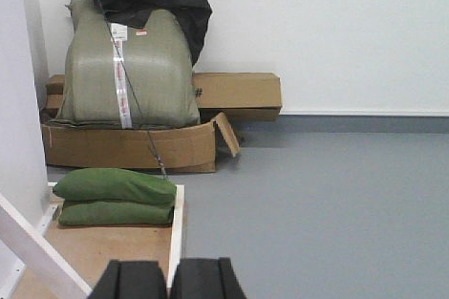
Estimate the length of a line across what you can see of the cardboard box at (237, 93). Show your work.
Real span ≈ 23.7 cm
Edge pixels: (237, 73), (237, 118)
Span in the image = 118 - 73 = 45 px
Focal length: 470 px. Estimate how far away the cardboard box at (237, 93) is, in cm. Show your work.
Depth = focal length × real span / span in the image = 470 × 23.7 / 45 = 247.5 cm
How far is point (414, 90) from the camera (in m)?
2.552
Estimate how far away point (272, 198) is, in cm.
201.0
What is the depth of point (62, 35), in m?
2.548
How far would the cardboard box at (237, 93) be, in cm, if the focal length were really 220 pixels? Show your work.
Depth = focal length × real span / span in the image = 220 × 23.7 / 45 = 115.9 cm
